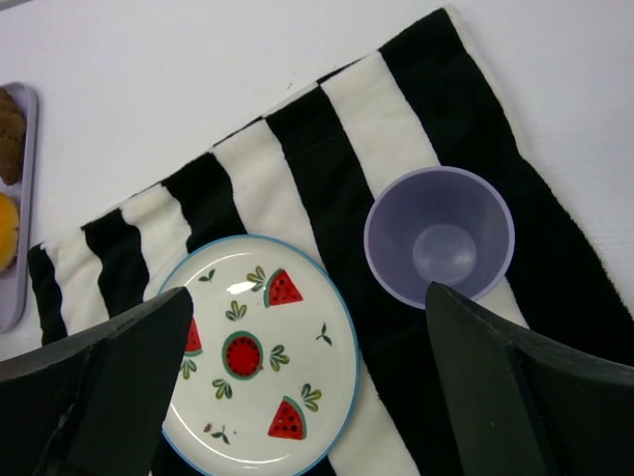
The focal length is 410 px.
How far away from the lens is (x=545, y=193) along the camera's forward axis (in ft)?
0.918

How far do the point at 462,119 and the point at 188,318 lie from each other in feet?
0.838

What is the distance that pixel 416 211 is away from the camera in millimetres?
279

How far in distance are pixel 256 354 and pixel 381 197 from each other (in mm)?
192

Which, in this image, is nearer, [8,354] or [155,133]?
[155,133]

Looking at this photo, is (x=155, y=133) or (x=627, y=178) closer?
(x=627, y=178)

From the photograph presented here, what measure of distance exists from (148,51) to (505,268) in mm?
438

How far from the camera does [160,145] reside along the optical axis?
1.407ft

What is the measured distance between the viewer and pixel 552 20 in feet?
1.030

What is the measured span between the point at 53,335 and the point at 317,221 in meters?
0.307

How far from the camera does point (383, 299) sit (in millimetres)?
316

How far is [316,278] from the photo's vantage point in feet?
1.097

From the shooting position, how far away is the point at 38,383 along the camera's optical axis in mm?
70

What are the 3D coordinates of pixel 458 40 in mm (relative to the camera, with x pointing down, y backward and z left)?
(-153, -315, -110)

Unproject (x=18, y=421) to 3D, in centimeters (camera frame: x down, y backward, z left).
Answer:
(2.9, -6.5, 4.8)

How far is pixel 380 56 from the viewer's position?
33.9cm

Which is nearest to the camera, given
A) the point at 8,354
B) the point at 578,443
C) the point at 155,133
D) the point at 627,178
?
the point at 578,443

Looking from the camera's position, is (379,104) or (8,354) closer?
(379,104)

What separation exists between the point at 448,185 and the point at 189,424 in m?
0.298

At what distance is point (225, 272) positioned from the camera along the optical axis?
36.9cm

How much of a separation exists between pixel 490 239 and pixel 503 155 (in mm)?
83

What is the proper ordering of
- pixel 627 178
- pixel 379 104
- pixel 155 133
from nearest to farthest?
pixel 627 178 < pixel 379 104 < pixel 155 133

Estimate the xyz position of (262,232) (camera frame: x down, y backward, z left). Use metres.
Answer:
(-0.005, -0.365, 0.048)
